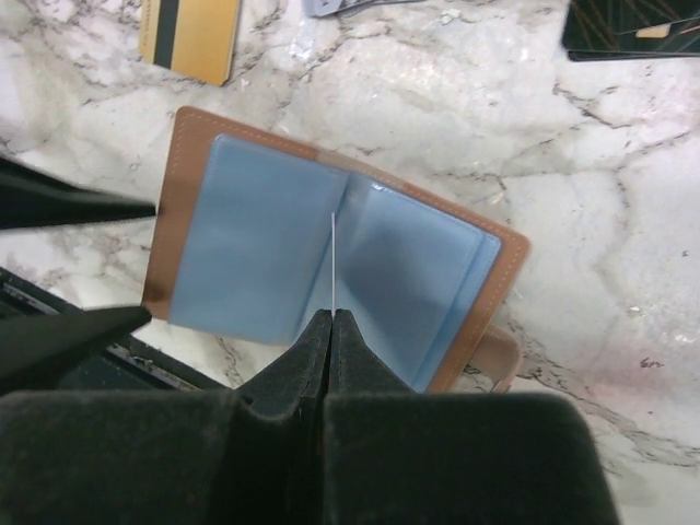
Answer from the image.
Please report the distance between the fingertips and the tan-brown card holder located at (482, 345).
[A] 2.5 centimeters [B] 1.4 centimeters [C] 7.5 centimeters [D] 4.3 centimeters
C
